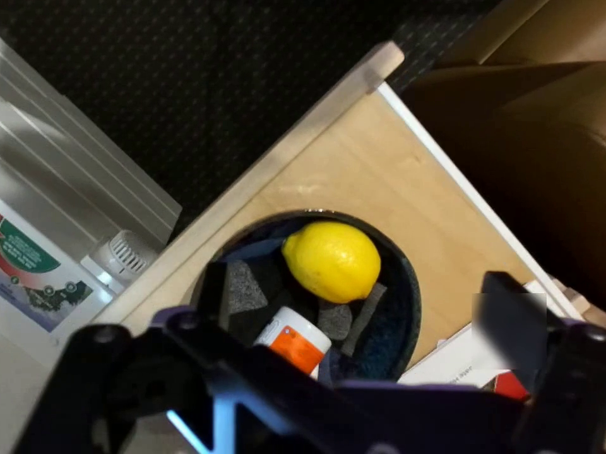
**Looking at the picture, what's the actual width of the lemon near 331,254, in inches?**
about 2.8 inches

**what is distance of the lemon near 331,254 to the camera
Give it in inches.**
about 13.5 inches

